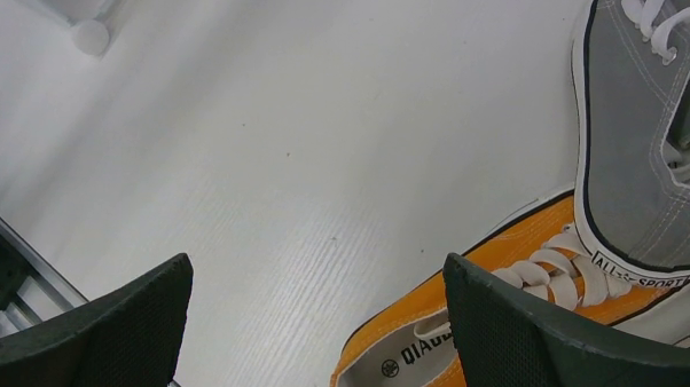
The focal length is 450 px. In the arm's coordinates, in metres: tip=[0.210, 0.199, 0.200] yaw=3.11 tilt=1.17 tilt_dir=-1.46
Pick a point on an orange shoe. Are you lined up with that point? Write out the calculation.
Orange shoe: pixel (398, 370)
Going straight down, the gripper lands at: (392, 298)
Offset right in the picture: about -0.001 m
Offset up in the picture: about -0.046 m
Picture right, in the arm's axes = (cos(yaw), sin(yaw)) = (cos(3.11), sin(3.11)) = (-1.000, 0.032)
Picture up, in the arm's axes = (-sin(yaw), cos(yaw)) = (-0.032, -1.000)
Move = offset right * picture right + offset up * picture up = -0.001 * (-1.000, 0.032) + (-0.046) * (-0.032, -1.000) = (0.002, 0.046) m
Target = tip + move = (0.210, 0.199) + (0.002, 0.046) = (0.212, 0.245) m
Length of the move = sqrt(0.002^2 + 0.046^2) = 0.046 m
Lined up (within 0.02 m)? 0.046 >= 0.02, so no
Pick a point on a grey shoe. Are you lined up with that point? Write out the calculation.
Grey shoe: pixel (633, 32)
Going straight down, the gripper lands at: (392, 298)
Offset right in the picture: about 0.155 m
Offset up in the picture: about 0.147 m
Picture right, in the arm's axes = (cos(yaw), sin(yaw)) = (cos(3.11), sin(3.11)) = (-1.000, 0.032)
Picture up, in the arm's axes = (-sin(yaw), cos(yaw)) = (-0.032, -1.000)
Move = offset right * picture right + offset up * picture up = 0.155 * (-1.000, 0.032) + 0.147 * (-0.032, -1.000) = (-0.160, -0.142) m
Target = tip + move = (0.210, 0.199) + (-0.160, -0.142) = (0.050, 0.057) m
Length of the move = sqrt((-0.160)^2 + (-0.142)^2) = 0.214 m
Lined up (within 0.02 m)? 0.214 >= 0.02, so no
